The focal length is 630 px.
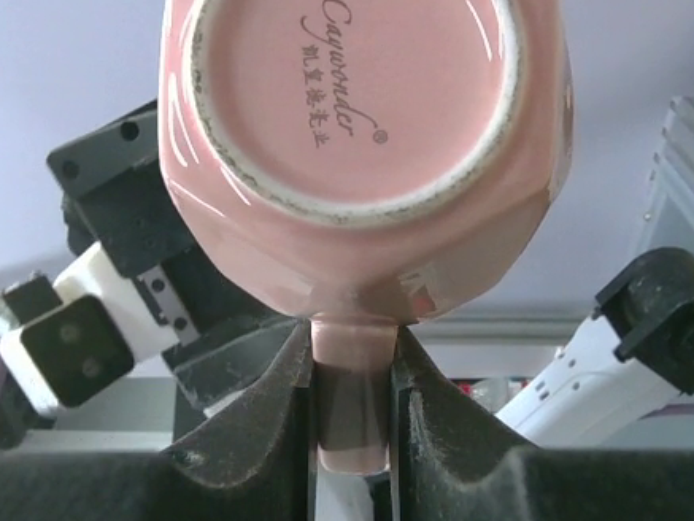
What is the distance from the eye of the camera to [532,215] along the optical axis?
109mm

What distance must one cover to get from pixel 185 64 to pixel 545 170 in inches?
2.42

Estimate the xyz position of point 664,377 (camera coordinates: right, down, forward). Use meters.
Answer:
(0.203, 0.075, 0.391)

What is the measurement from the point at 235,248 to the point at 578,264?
2.310ft

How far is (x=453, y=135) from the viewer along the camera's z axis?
0.101m

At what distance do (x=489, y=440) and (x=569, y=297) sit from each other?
0.748 metres

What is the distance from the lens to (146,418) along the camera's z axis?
3466mm

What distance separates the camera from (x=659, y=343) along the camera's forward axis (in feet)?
1.241

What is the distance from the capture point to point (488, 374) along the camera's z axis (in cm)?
82.2

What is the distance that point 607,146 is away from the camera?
64.6 cm

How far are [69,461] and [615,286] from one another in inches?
17.30

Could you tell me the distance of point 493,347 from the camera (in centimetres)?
78.7

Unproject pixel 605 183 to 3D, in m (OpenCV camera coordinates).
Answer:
(0.283, -0.084, 0.674)

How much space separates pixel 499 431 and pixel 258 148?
56mm

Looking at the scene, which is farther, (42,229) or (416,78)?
(42,229)

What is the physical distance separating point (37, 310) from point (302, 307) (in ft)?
0.640

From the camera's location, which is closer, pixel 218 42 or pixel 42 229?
pixel 218 42

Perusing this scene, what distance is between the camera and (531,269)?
0.752 meters

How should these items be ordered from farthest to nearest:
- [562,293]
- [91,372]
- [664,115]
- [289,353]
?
[562,293], [664,115], [91,372], [289,353]

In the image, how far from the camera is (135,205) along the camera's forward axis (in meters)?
0.266

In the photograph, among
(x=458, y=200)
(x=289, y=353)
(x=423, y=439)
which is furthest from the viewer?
(x=289, y=353)

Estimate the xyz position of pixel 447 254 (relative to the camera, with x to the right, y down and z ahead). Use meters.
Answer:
(0.017, -0.001, 0.106)

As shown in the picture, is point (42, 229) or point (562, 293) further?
point (562, 293)
